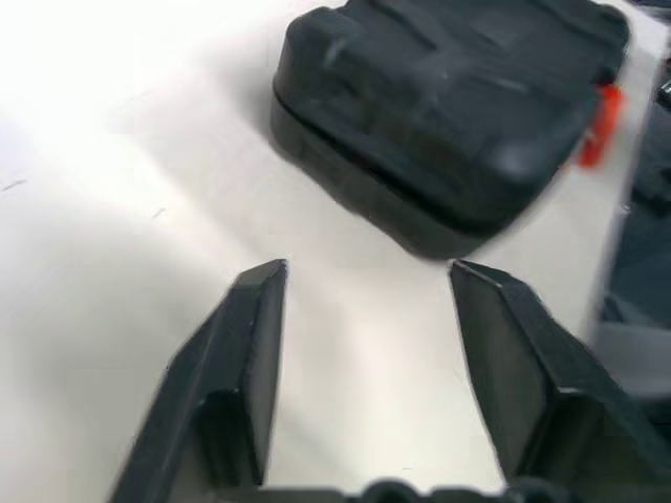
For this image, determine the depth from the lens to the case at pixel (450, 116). about 6.2 inches
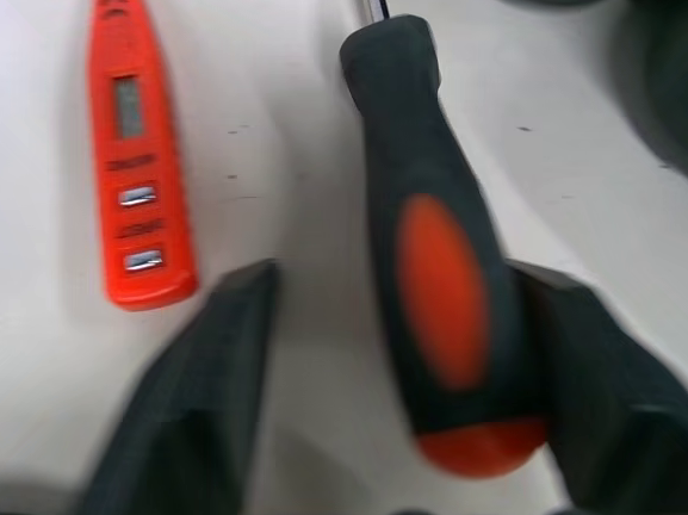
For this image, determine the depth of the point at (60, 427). about 3.6 inches
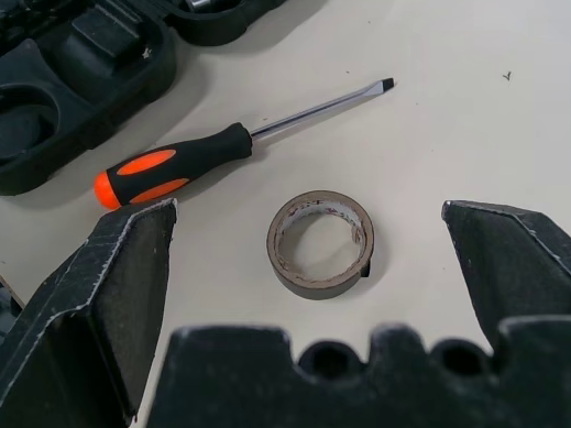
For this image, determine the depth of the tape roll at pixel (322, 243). about 8.3 inches
